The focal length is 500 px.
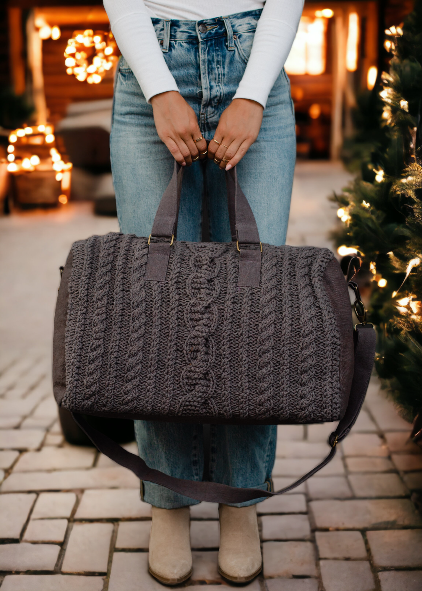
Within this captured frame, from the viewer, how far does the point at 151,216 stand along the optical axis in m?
1.17

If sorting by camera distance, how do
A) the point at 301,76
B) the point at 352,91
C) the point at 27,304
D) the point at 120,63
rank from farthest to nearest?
the point at 301,76 → the point at 352,91 → the point at 27,304 → the point at 120,63

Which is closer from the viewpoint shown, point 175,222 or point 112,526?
point 175,222

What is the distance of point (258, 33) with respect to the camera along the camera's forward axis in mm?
1087

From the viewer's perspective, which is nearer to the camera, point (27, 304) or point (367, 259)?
point (367, 259)

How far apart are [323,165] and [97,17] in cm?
481

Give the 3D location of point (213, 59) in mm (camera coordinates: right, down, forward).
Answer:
(6, -518, 1105)

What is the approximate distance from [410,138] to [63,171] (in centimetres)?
275

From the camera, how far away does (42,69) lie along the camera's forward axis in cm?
389

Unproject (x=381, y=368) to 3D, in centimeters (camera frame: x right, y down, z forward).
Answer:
(49, 21, 145)

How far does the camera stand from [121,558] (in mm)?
1331

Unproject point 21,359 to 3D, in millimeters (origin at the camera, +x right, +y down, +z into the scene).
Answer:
(-1015, 341, 2703)

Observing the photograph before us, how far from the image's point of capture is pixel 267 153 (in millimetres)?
1161

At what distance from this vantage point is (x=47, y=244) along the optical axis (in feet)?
12.8

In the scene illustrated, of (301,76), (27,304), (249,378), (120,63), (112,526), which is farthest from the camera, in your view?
(301,76)

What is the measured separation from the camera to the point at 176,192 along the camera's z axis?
3.50 ft

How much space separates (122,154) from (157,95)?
17cm

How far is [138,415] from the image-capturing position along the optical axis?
1013 mm

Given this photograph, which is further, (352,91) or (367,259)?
(352,91)

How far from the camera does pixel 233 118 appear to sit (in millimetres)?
1051

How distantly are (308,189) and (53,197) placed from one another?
123 inches

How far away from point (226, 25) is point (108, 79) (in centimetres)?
234

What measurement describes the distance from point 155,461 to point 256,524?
12.4 inches
